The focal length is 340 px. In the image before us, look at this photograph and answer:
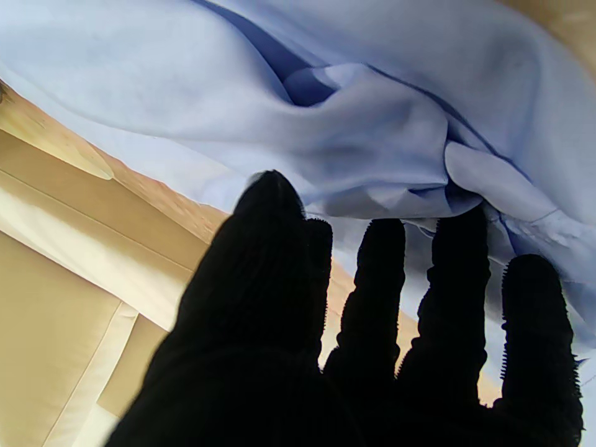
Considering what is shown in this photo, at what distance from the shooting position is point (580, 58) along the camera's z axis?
0.08m

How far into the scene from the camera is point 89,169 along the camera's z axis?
0.59m

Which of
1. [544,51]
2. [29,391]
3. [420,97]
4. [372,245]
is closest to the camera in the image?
[544,51]

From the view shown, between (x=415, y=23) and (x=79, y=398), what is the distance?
568 millimetres

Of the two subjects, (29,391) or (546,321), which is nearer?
(546,321)

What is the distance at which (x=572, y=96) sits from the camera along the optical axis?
0.251 feet

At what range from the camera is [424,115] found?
3.87 inches

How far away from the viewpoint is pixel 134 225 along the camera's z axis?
569 millimetres

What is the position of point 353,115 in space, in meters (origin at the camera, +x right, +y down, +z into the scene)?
(0.017, -0.032, 0.102)

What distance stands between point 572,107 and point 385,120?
1.86 inches

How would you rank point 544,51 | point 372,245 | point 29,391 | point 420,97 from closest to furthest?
point 544,51 < point 420,97 < point 372,245 < point 29,391

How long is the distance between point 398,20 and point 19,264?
0.64 m

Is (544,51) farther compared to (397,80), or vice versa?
(397,80)

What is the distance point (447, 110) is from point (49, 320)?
1.941 feet

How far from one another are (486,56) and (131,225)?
1.904 feet

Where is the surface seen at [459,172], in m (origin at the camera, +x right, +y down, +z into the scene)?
(0.049, -0.015, 0.100)

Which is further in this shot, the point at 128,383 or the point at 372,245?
the point at 128,383

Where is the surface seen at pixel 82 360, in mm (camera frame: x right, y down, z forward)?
(-295, 188, 487)

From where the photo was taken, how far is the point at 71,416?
1.487 feet

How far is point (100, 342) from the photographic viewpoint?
19.70 inches

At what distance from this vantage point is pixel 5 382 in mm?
463

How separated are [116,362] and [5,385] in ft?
0.42

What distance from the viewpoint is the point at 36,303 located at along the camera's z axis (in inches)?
20.19
